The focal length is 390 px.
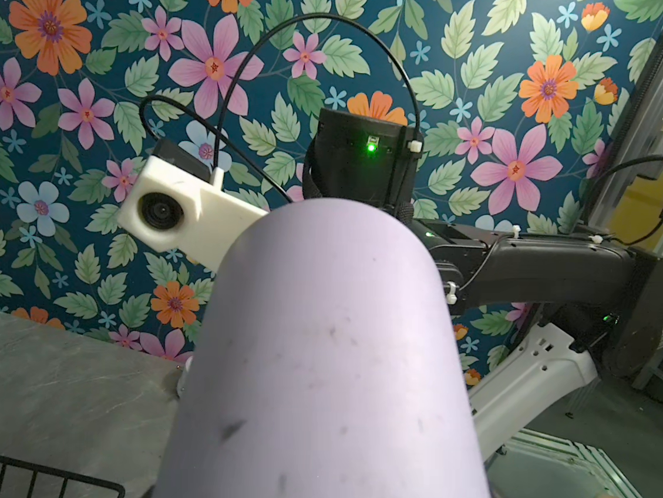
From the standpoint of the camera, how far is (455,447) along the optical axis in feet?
0.237

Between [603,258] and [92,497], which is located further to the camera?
[92,497]

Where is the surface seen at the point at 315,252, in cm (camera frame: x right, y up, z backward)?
(-0.4, -0.1, -9.8)

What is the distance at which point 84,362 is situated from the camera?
0.607m

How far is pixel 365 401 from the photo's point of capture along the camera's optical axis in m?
0.070

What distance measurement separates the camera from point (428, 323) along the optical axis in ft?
0.304

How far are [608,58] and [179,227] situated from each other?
2.305 ft

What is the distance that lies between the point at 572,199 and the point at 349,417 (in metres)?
0.740

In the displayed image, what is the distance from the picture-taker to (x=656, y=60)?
61.7 centimetres

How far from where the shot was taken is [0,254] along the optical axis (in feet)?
2.281

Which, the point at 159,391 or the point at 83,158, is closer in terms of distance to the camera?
the point at 159,391

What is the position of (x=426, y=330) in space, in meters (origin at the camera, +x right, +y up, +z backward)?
(0.022, -0.018, -0.090)

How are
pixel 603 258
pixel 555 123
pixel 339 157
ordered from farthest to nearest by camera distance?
1. pixel 555 123
2. pixel 603 258
3. pixel 339 157

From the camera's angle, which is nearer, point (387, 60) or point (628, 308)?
point (628, 308)

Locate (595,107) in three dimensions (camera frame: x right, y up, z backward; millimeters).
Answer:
(415, 205, -642)

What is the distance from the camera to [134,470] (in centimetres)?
46.5

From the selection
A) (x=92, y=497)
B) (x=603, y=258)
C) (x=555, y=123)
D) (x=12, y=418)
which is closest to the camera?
(x=603, y=258)

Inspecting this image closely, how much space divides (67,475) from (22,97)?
1.891 feet

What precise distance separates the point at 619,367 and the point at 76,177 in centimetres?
80.0

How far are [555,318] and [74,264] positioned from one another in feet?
2.488

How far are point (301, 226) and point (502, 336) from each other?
73.3cm

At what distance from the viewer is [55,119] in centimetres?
64.2

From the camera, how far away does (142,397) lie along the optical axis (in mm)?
580
